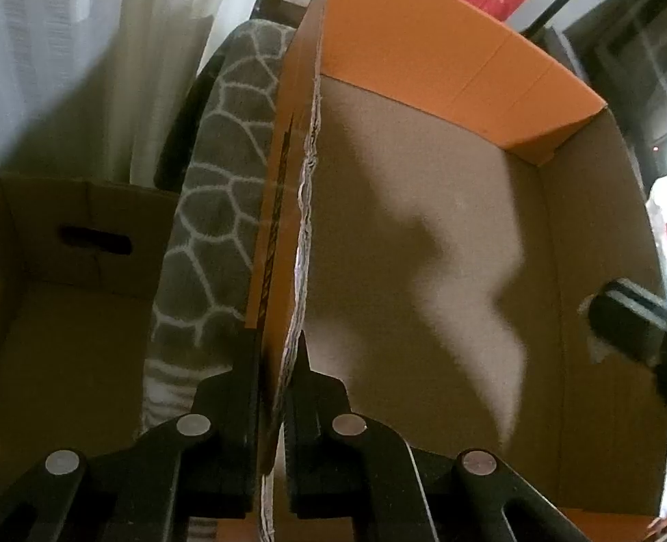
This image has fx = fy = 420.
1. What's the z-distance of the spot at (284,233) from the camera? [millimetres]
122
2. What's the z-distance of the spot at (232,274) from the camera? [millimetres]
196
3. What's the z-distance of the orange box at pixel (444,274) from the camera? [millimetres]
251
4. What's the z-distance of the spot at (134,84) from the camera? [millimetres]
300
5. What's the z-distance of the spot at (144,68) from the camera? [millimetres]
281
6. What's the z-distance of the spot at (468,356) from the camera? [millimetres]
242
